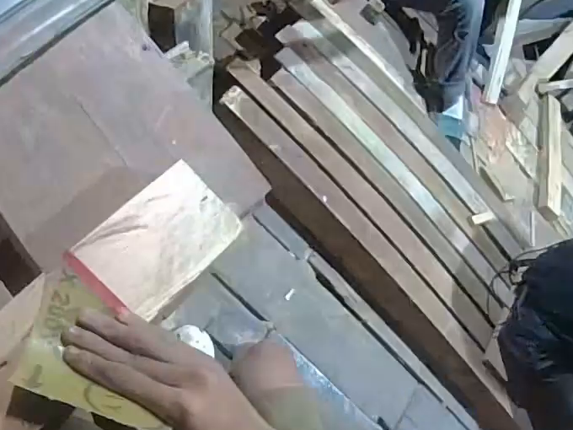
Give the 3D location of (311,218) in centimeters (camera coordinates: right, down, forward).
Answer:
(6.0, 0.9, 125.8)

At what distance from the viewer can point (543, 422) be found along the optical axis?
1.401 m

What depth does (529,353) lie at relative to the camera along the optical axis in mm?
1348

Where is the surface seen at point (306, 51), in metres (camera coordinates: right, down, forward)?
(0.060, -0.443, 1.358)

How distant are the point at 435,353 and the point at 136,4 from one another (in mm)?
1116

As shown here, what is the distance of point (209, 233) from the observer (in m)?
0.405

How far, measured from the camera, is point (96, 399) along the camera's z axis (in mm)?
280

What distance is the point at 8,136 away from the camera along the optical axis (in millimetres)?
383

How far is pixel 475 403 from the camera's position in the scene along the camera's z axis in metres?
1.354

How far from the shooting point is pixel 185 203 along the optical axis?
0.400 metres

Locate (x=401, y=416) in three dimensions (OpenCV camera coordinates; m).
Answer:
(0.322, 0.531, 1.297)

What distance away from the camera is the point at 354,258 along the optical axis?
1.278 metres

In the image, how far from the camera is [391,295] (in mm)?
1296
